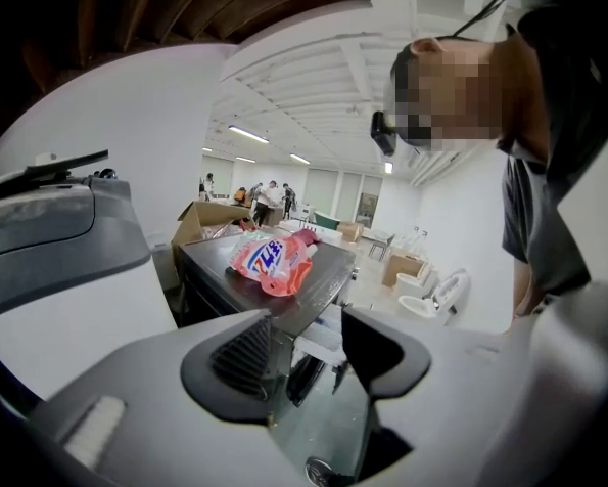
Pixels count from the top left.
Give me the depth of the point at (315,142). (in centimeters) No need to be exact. 351cm
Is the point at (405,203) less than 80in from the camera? no
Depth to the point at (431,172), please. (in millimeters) 2634mm
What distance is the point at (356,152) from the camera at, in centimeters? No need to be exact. 367cm
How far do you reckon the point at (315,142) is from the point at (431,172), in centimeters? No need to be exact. 287cm
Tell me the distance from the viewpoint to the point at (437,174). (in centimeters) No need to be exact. 285cm
